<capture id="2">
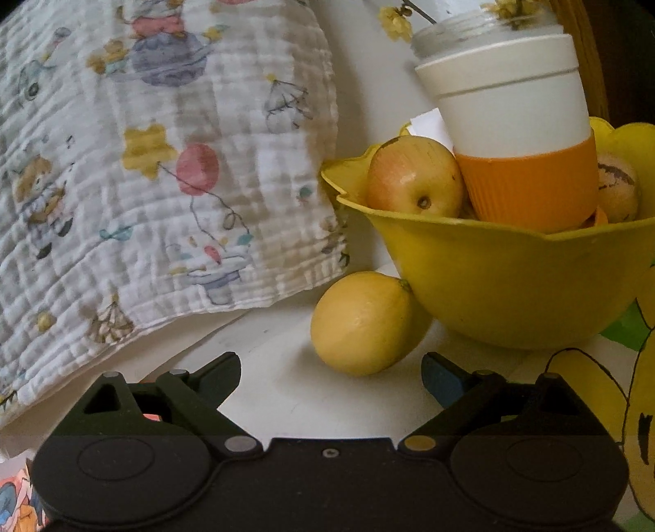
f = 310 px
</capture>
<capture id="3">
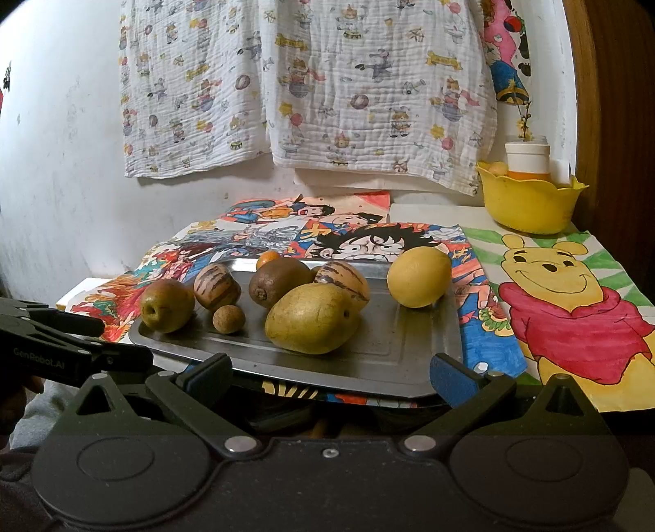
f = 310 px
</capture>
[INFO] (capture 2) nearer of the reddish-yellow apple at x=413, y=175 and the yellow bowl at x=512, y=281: the yellow bowl
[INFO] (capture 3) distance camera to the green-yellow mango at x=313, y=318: 21 centimetres
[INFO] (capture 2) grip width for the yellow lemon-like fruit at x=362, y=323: 6 centimetres
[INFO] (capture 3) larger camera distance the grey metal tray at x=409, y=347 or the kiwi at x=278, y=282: the kiwi
